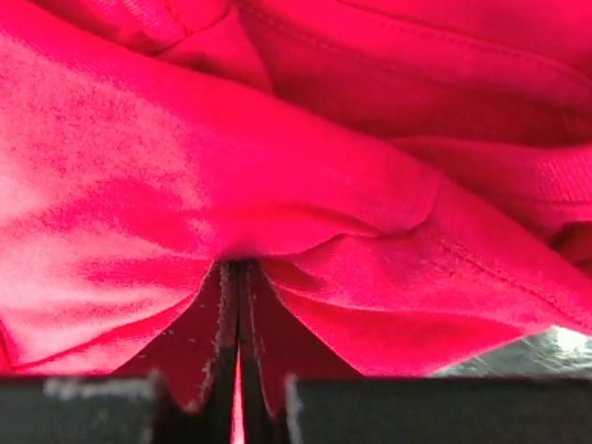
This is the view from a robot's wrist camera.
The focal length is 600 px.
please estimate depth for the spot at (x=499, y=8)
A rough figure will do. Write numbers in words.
One hundred two millimetres
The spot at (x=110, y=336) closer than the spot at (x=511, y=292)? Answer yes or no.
No
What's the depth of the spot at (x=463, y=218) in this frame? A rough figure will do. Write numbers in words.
One hundred sixteen millimetres
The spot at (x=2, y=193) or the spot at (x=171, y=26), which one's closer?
The spot at (x=171, y=26)
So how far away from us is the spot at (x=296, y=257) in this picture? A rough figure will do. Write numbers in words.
One hundred twenty-nine millimetres
